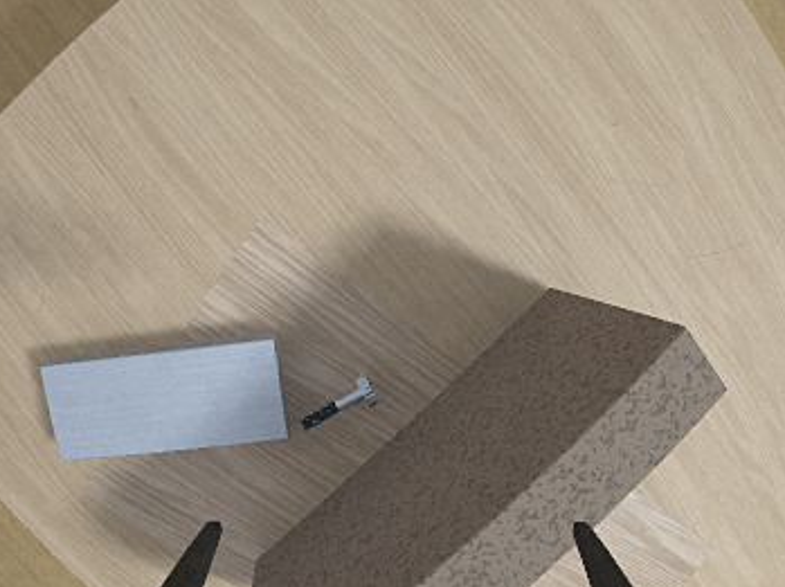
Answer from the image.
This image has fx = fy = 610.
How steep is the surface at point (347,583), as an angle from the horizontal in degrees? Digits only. 90
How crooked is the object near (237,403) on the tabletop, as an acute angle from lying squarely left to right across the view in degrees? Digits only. 6
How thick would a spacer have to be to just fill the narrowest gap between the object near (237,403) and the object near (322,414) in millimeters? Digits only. 6
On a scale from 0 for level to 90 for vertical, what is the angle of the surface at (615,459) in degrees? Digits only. 0
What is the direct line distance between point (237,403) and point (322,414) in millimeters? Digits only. 49
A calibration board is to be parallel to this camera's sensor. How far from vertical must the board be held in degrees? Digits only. 80
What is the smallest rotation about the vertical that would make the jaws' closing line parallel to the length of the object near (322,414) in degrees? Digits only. 28
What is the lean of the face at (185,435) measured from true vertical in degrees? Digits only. 90
